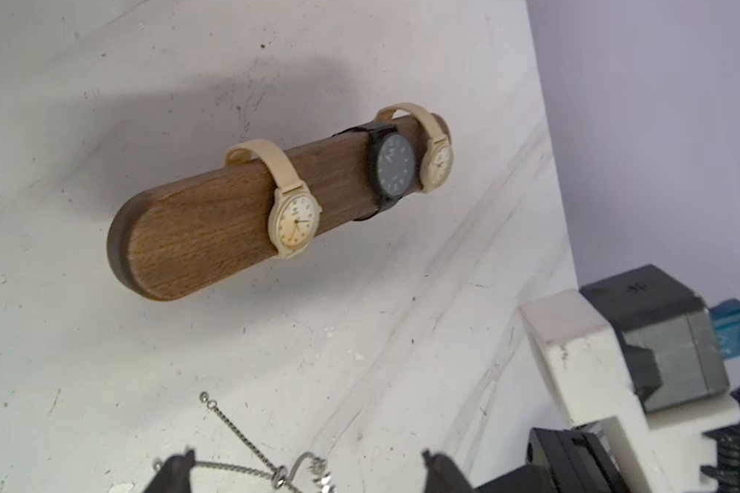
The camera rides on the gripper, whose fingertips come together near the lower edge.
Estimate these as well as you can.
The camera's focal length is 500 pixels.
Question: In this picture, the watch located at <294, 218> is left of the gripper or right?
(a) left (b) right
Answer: (a)

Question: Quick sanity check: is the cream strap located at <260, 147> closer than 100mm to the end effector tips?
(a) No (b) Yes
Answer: (a)

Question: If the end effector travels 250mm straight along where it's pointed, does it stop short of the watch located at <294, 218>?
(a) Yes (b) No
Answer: (b)

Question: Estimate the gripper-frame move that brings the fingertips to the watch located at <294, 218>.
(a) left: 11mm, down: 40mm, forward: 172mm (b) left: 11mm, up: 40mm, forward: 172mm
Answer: (a)

